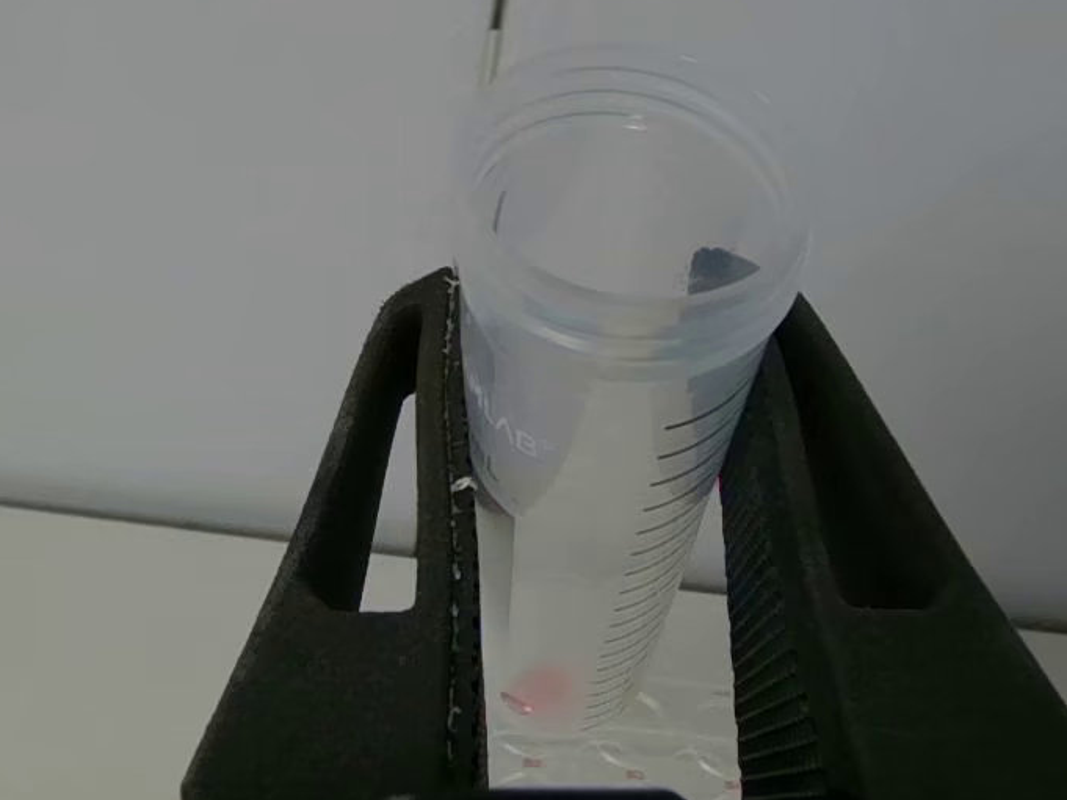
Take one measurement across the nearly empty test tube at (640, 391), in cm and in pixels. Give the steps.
Real span ≈ 2.2 cm
Edge pixels: (466, 391), (748, 391)
Span in pixels = 748 - 466 = 282 px
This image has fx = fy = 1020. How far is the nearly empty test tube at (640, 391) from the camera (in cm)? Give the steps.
Distance = focal length × real span / span in pixels = 1020 × 2.2 / 282 = 8.0 cm
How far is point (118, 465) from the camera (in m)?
0.484
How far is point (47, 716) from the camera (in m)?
0.416
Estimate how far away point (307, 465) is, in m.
0.481
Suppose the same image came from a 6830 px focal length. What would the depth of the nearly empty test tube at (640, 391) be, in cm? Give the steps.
Distance = focal length × real span / span in pixels = 6830 × 2.2 / 282 = 53.3 cm
